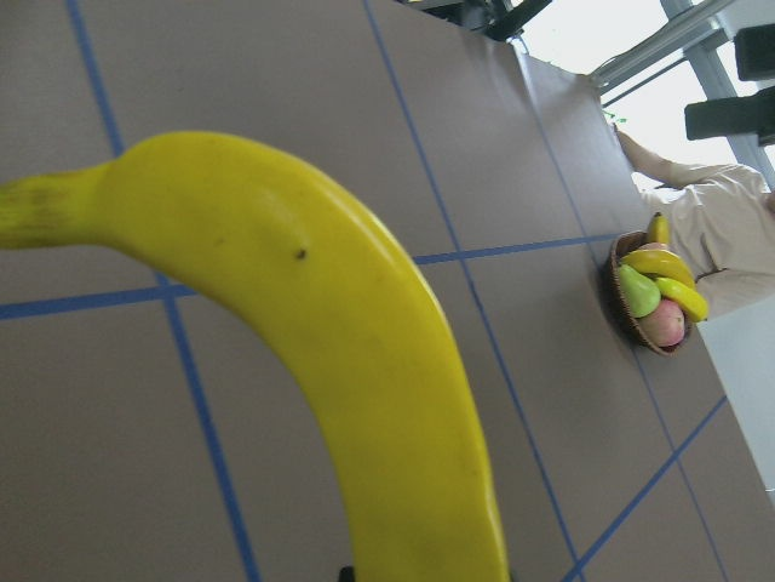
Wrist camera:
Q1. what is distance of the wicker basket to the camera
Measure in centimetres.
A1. 105.2

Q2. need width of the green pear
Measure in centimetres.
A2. 5.2

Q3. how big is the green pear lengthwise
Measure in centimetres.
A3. 8.8

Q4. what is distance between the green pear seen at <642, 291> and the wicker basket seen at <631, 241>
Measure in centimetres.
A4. 15.9

